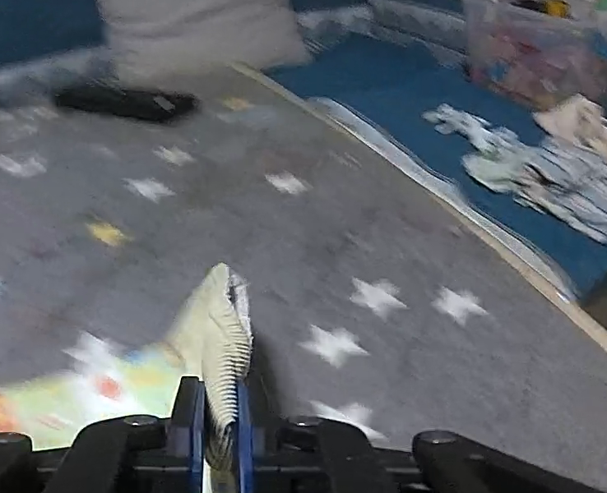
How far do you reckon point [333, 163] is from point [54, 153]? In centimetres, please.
22.7 cm
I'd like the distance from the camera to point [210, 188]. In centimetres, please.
39.1 cm
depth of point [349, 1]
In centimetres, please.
205.0 cm
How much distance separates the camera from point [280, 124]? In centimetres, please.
49.1 cm
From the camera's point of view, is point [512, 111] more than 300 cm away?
no
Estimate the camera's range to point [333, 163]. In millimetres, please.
417 mm
